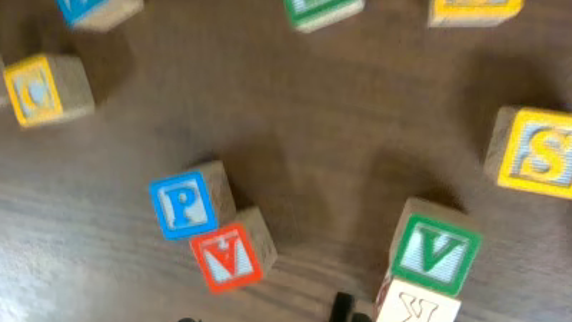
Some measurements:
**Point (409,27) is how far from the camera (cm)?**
It's 22 centimetres away.

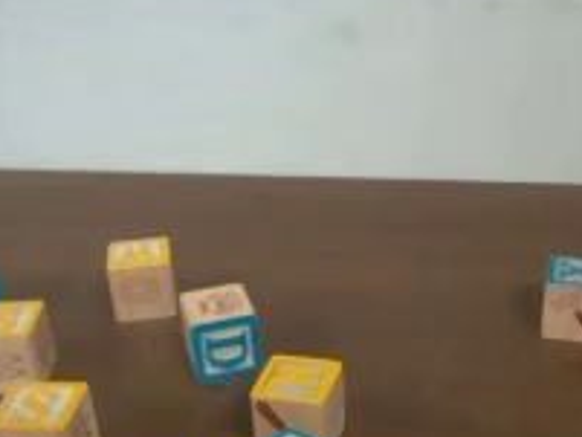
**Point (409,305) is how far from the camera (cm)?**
It's 49 centimetres away.

